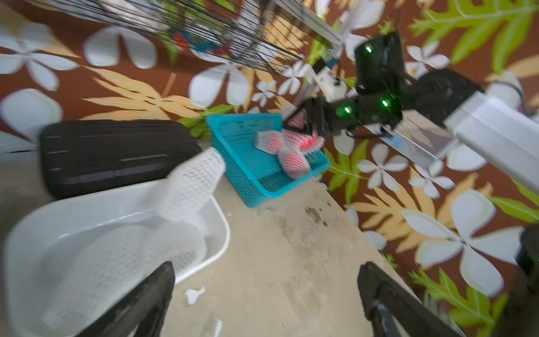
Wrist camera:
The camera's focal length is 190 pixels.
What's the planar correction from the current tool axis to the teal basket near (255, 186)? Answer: Left: 2.6 centimetres / down: 12.5 centimetres.
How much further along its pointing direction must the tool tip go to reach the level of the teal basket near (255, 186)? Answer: 27.2 centimetres.
